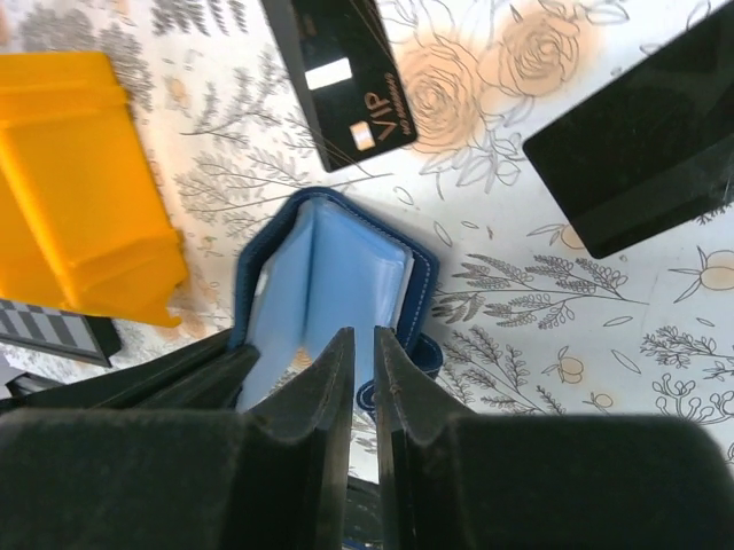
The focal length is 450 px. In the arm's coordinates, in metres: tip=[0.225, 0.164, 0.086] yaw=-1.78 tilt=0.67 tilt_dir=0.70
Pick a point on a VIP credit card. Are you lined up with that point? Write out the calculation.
VIP credit card: pixel (333, 42)
Going straight down, the gripper lands at: (449, 260)
Error right in the image ≈ -0.060 m
Error up in the image ≈ 0.089 m
Image right, in the arm's axes = (cos(yaw), sin(yaw)) = (cos(-1.78), sin(-1.78)) = (-0.208, -0.978)
Image up, in the arm's axes = (-sin(yaw), cos(yaw)) = (0.978, -0.208)
Move = error right × image right + error up × image up = -0.060 × (-0.208, -0.978) + 0.089 × (0.978, -0.208) = (0.100, 0.040) m
New position = tip + move = (0.225, 0.164) + (0.100, 0.040) = (0.325, 0.204) m
Distance to move = √(0.100² + 0.040²) = 0.108 m
Lined up (within 0.02 m)? 0.108 ≥ 0.02, so no
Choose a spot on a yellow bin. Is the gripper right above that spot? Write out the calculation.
Yellow bin: pixel (90, 240)
Going straight down, the gripper lands at: (449, 260)
Error right in the image ≈ -0.189 m
Error up in the image ≈ -0.009 m (as if seen from straight overhead; perspective puts the point's pixel above the landing spot)
Image right, in the arm's axes = (cos(yaw), sin(yaw)) = (cos(-1.78), sin(-1.78)) = (-0.208, -0.978)
Image up, in the arm's axes = (-sin(yaw), cos(yaw)) = (0.978, -0.208)
Move = error right × image right + error up × image up = -0.189 × (-0.208, -0.978) + (-0.009) × (0.978, -0.208) = (0.031, 0.187) m
New position = tip + move = (0.225, 0.164) + (0.031, 0.187) = (0.256, 0.351) m
Distance to move = √(0.031² + 0.187²) = 0.190 m
Lined up (within 0.02 m)? 0.190 ≥ 0.02, so no
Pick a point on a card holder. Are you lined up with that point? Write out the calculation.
Card holder: pixel (337, 268)
Going straight down, the gripper lands at: (449, 260)
Error right in the image ≈ -0.047 m
Error up in the image ≈ -0.007 m
Image right, in the arm's axes = (cos(yaw), sin(yaw)) = (cos(-1.78), sin(-1.78)) = (-0.208, -0.978)
Image up, in the arm's axes = (-sin(yaw), cos(yaw)) = (0.978, -0.208)
Move = error right × image right + error up × image up = -0.047 × (-0.208, -0.978) + (-0.007) × (0.978, -0.208) = (0.003, 0.047) m
New position = tip + move = (0.225, 0.164) + (0.003, 0.047) = (0.228, 0.211) m
Distance to move = √(0.003² + 0.047²) = 0.047 m
Lined up (within 0.02 m)? 0.047 ≥ 0.02, so no
